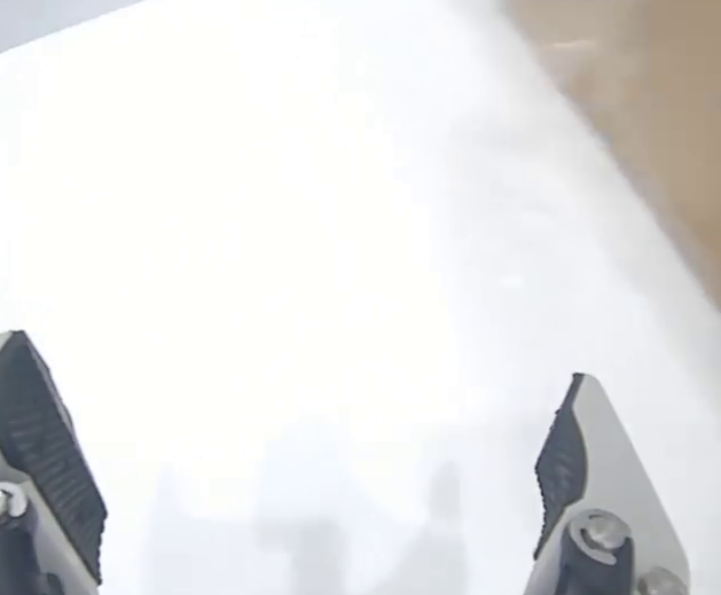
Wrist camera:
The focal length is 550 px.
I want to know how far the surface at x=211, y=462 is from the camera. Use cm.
about 22.4 cm
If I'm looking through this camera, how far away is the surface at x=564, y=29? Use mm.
about 298 mm
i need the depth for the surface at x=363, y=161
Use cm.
about 30.3 cm
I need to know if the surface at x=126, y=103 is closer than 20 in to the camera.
yes
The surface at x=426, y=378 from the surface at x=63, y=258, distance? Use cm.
about 20.8 cm
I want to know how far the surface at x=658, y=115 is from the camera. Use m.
about 0.248 m
